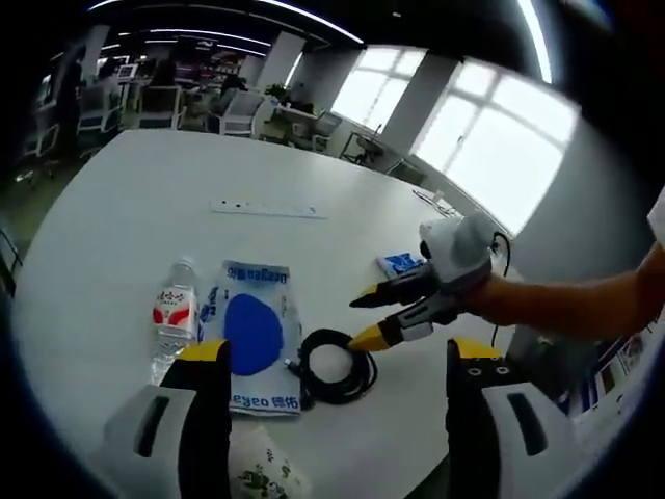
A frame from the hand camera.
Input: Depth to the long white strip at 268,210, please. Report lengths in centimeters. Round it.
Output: Approx. 48 cm.
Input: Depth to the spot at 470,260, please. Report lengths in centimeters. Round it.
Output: Approx. 18 cm.
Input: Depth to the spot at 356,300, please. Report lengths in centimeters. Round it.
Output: Approx. 29 cm.
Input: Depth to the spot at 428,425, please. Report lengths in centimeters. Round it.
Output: Approx. 22 cm.
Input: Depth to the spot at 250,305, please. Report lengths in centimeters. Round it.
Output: Approx. 27 cm.
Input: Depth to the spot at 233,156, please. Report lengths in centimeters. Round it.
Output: Approx. 63 cm.
